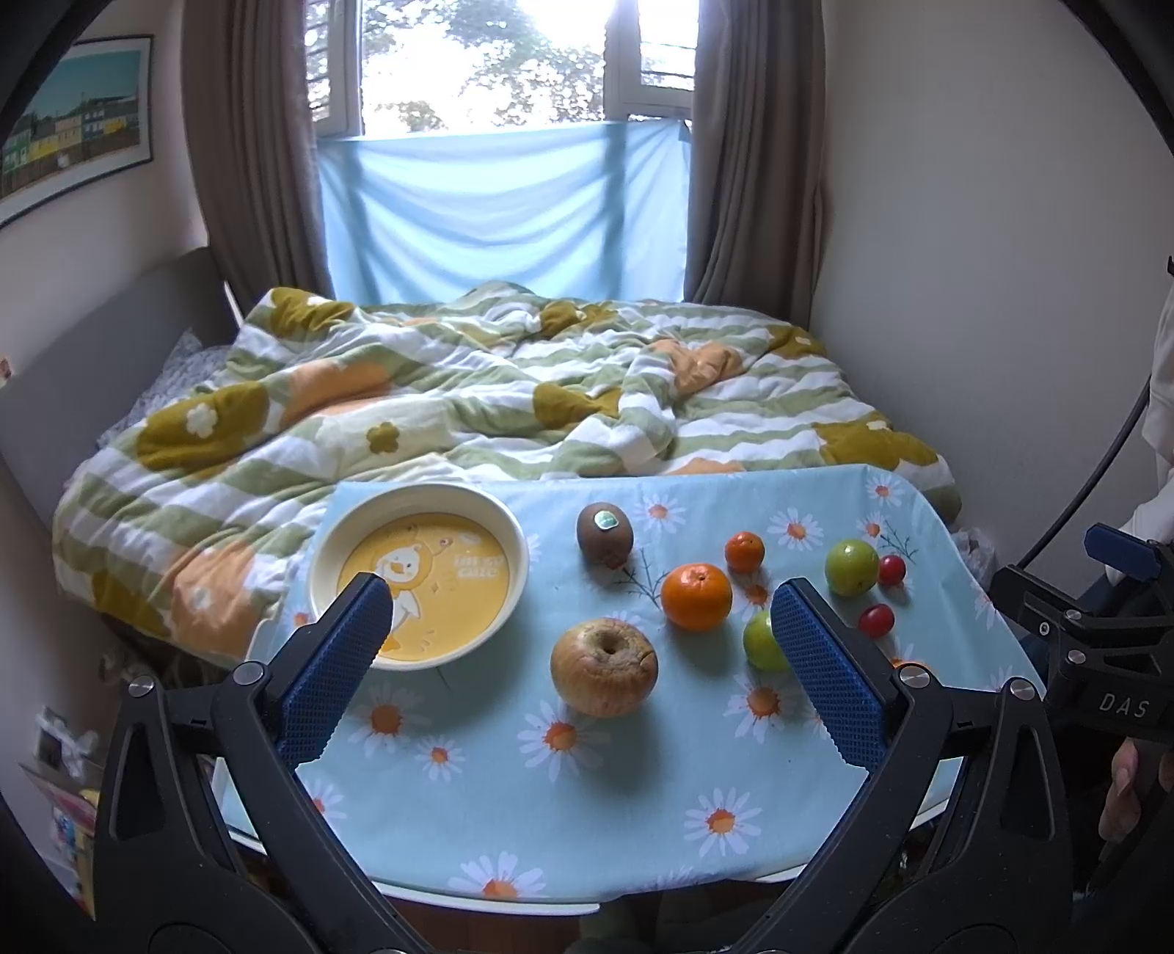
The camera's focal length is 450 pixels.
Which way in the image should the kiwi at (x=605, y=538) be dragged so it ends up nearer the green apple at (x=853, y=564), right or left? right
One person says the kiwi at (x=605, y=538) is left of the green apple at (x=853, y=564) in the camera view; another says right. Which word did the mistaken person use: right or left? right
